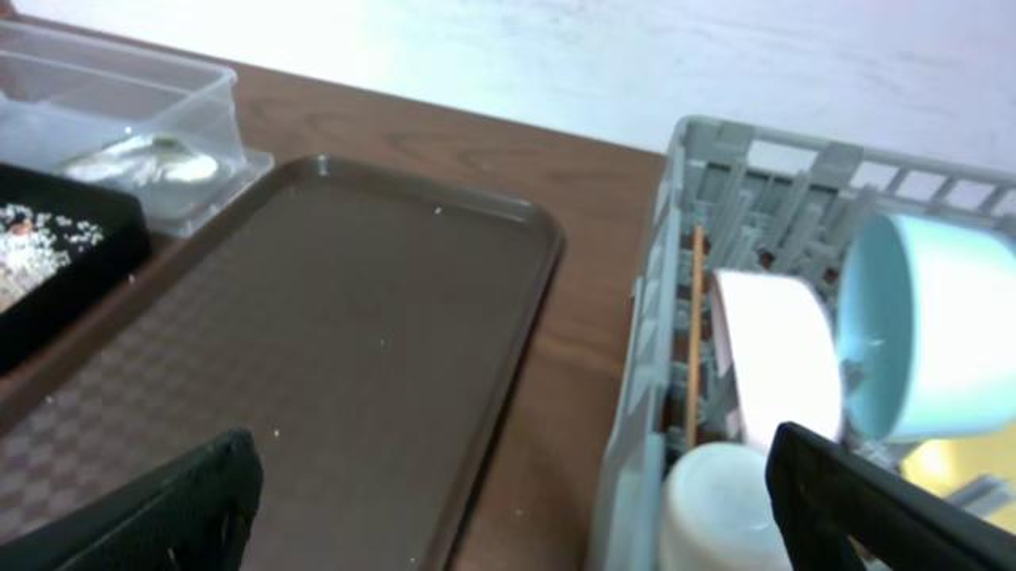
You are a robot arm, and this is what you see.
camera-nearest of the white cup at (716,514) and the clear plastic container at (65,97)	The white cup.
